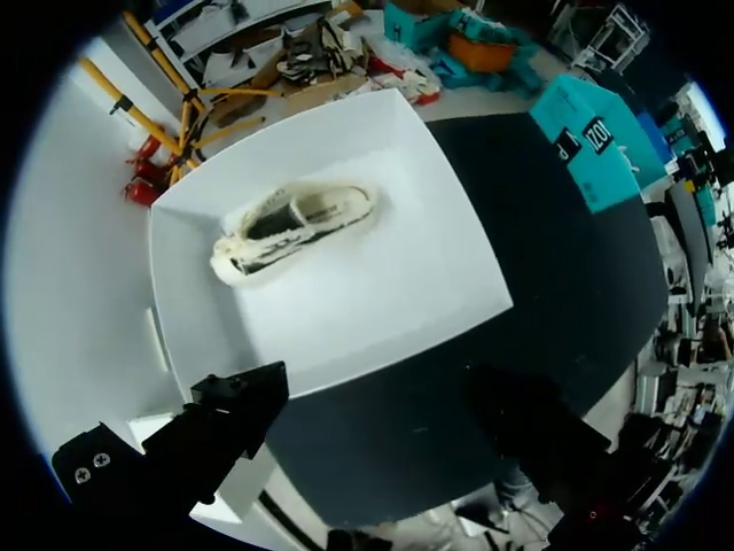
The 3D distance between the white box wall at (379, 311) and the spot at pixel (257, 352) comes to 0.199 metres.
The depth at the white box wall at (379, 311) is 0.343 metres.
The camera sees the spot at pixel (486, 442) at a depth of 0.324 metres.
